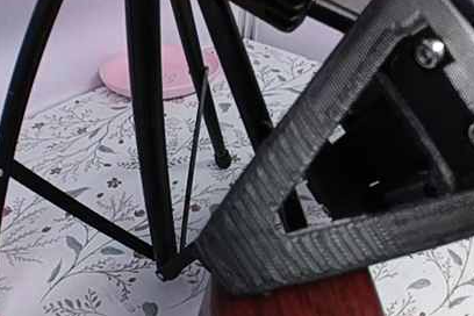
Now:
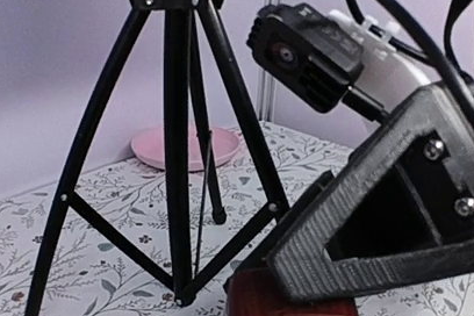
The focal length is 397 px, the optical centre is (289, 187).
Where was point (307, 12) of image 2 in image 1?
moved
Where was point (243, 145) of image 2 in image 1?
[220, 68]
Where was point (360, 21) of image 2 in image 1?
moved
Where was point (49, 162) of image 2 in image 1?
hidden
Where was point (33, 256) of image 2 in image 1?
out of view
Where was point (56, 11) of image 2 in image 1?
out of view
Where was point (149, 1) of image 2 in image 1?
out of view
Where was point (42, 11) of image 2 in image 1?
out of view
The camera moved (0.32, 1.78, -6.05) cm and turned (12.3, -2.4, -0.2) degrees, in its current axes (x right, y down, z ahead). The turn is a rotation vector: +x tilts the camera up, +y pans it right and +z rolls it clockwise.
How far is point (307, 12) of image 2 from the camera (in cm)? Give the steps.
In image 1: it moved, so can't triangulate
Depth by eye: about 16.7 cm
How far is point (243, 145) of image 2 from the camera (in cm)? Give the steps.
In image 1: (220, 68)
Lens distortion: too large to triangulate
Depth by eye: about 76.9 cm
